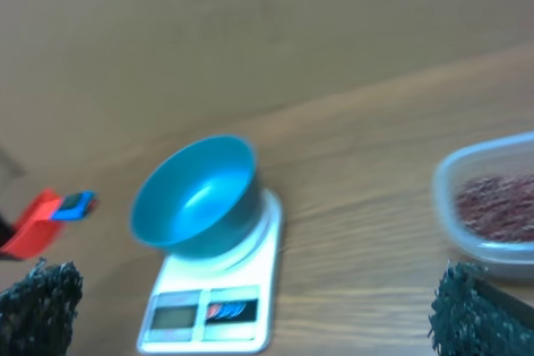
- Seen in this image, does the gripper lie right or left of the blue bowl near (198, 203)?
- Right
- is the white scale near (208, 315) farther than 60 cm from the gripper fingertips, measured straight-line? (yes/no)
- No
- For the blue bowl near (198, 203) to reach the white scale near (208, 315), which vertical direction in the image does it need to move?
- Down
